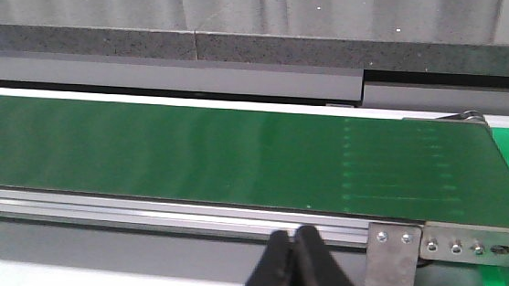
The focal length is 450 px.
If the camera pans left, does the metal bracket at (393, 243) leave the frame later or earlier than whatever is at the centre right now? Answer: earlier
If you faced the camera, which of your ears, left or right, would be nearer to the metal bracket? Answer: left
